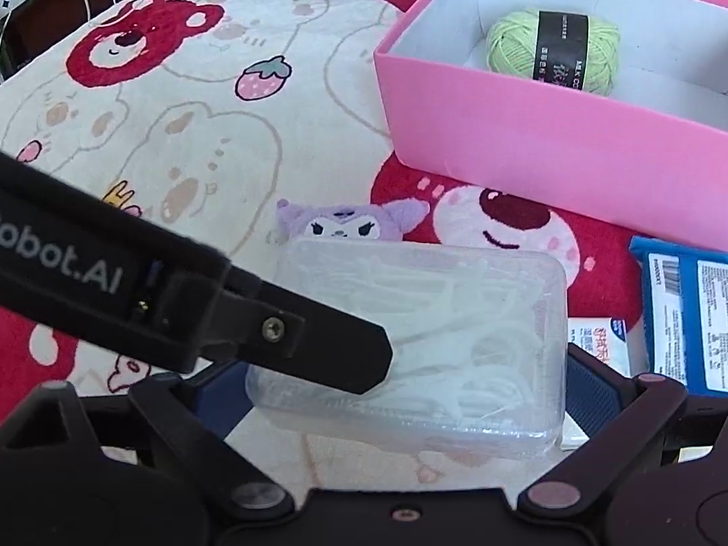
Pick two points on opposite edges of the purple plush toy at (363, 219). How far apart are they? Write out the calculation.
Actual size ≈ 10.0 cm
Opposite edges: (279, 220), (423, 219)
Size in pixels = sqrt((423 - 279)^2 + (220 - 219)^2) = 144 px
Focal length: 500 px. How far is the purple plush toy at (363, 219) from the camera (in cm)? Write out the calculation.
Distance from the camera = focal length * actual size / size in pixels = 500 * 10.0 / 144 = 34.7 cm
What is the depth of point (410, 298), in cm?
13.2
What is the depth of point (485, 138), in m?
0.33
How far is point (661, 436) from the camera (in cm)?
7.1
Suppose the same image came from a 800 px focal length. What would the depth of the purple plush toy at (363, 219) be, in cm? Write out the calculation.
Distance from the camera = focal length * actual size / size in pixels = 800 * 10.0 / 144 = 55.6 cm
